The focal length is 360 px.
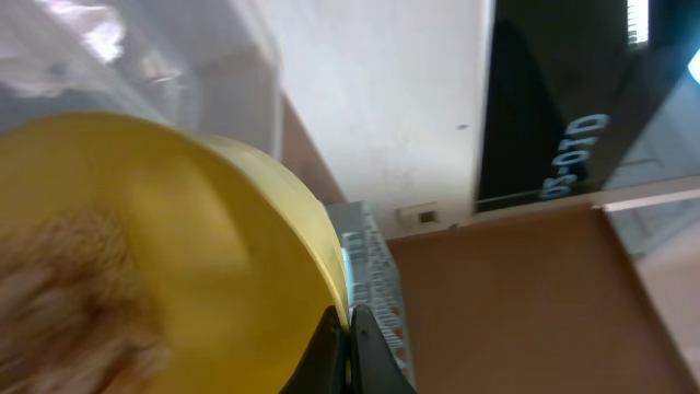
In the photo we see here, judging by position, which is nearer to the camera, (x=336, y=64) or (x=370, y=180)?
(x=336, y=64)

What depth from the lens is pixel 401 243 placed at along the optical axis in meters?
1.260

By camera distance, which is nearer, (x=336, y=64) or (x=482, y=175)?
(x=336, y=64)

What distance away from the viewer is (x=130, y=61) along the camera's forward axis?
0.286 metres

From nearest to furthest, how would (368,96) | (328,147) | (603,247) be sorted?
(368,96)
(328,147)
(603,247)

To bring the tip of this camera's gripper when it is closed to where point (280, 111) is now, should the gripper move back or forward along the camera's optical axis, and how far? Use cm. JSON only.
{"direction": "forward", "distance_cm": 21.5}

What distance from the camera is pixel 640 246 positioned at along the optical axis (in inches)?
46.91

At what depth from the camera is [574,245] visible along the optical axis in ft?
3.571

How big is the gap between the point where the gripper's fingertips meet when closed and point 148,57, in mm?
316

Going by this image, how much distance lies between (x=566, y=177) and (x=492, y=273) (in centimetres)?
35.3

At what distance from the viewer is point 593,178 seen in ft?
3.333

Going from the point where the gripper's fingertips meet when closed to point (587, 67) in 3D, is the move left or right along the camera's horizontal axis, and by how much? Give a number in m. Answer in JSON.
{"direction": "right", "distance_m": 0.444}

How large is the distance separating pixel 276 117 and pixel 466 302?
3.173 ft

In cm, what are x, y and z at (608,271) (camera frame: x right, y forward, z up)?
(75.7, 103.1, -21.7)

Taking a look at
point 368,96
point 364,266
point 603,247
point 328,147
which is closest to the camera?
point 364,266

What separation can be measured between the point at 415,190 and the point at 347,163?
0.804 feet

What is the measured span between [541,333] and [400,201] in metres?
0.546

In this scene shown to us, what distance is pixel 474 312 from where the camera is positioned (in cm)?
106.5

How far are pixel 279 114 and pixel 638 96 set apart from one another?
2.616 feet

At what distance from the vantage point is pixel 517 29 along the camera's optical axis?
581 millimetres

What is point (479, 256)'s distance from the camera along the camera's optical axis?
114.2cm

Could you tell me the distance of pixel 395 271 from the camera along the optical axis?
1100mm

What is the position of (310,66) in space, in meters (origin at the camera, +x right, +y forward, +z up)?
(-0.072, 0.629, 0.233)

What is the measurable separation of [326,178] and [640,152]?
0.820 m

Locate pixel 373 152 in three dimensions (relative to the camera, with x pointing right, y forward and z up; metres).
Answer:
(0.055, 0.866, 0.110)

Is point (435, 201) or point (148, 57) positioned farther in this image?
point (435, 201)

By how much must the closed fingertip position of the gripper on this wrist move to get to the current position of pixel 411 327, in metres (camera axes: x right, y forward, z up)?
(0.188, 0.990, -0.364)
